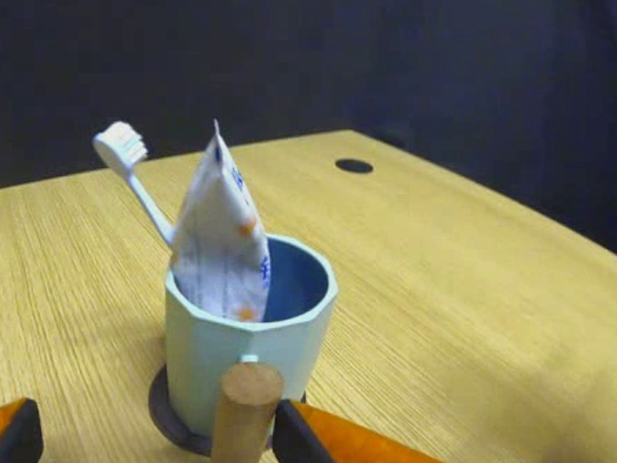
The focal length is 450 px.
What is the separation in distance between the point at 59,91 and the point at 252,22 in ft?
0.875

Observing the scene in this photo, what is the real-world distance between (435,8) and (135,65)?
47.7 centimetres

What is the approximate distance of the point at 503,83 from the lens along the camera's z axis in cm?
64.8

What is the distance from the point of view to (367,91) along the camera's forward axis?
684 millimetres

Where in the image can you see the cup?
[251, 335]

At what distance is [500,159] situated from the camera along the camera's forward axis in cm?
71.6

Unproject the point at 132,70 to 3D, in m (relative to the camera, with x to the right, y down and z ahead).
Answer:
(-0.194, -0.219, 0.458)

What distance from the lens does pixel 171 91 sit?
0.506 metres

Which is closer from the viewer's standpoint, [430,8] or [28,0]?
[28,0]

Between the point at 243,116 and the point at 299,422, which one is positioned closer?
the point at 299,422

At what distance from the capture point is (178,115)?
0.531 metres

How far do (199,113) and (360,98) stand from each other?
0.917ft

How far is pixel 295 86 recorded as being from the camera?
2.020 feet

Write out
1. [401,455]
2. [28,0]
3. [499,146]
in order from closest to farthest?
[401,455], [28,0], [499,146]

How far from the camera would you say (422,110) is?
692mm

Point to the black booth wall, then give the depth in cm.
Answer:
(35, 50), 37.1 cm

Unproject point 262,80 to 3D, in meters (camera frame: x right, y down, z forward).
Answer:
(-0.052, -0.235, 0.577)

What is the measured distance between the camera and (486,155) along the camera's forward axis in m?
0.718

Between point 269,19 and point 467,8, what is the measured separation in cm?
33.6
